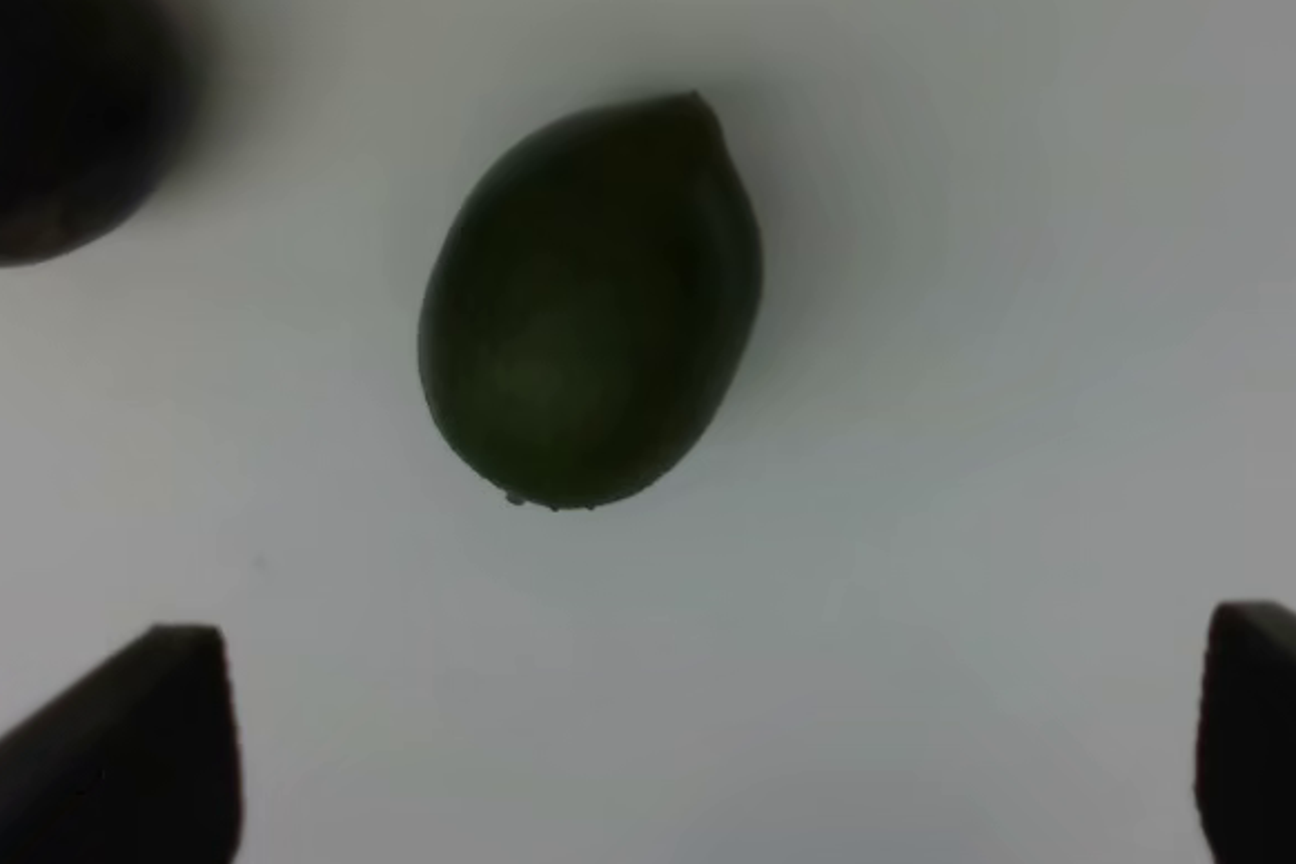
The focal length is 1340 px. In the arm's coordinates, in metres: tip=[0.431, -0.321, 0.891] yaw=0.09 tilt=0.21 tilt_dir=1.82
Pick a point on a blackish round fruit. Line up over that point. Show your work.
Blackish round fruit: pixel (74, 65)
Spot straight below the gripper: (723, 392)
Error right in the picture ~ -0.109 m
Error up in the picture ~ 0.057 m
Picture right, in the arm's axes = (cos(yaw), sin(yaw)) = (cos(0.09), sin(0.09)) = (0.996, 0.090)
Picture up, in the arm's axes = (-sin(yaw), cos(yaw)) = (-0.090, 0.996)
Move = error right * picture right + error up * picture up = -0.109 * (0.996, 0.090) + 0.057 * (-0.090, 0.996) = (-0.114, 0.047) m
New position = tip + move = (0.431, -0.321) + (-0.114, 0.047) = (0.317, -0.274) m
Distance to move = sqrt((-0.114)**2 + 0.047**2) = 0.123 m
Lined up before moving (within 0.02 m)? 0.123 >= 0.02, so no
